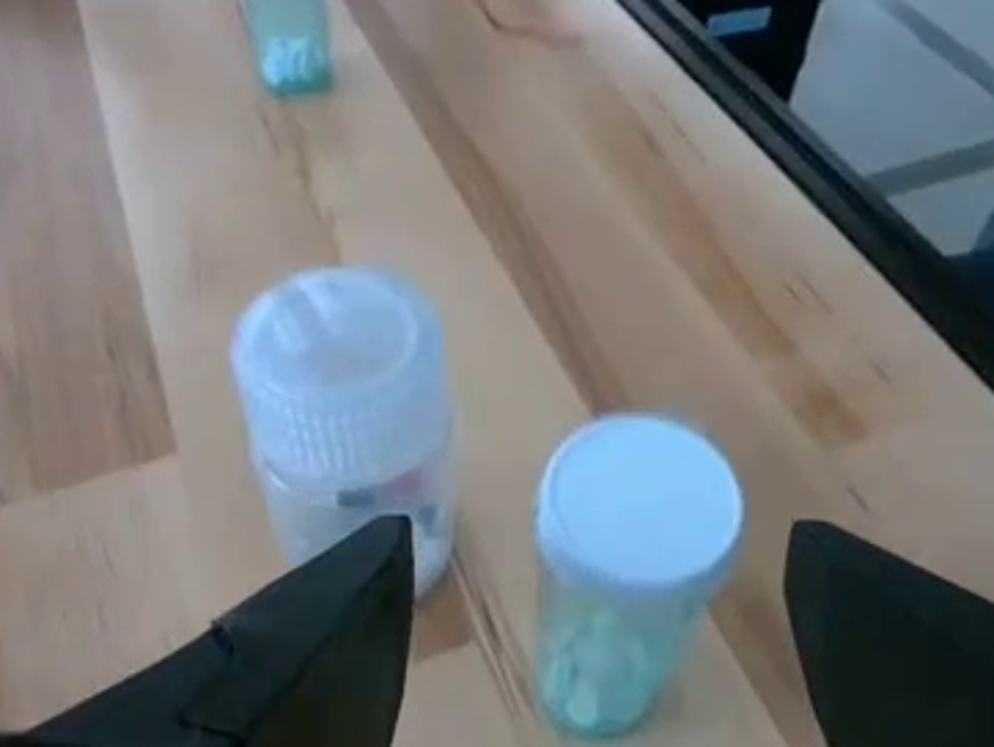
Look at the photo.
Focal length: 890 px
Report the depth value at the upright teal bottle near (632, 567). Give it in centimeters. Round it.
12 centimetres.

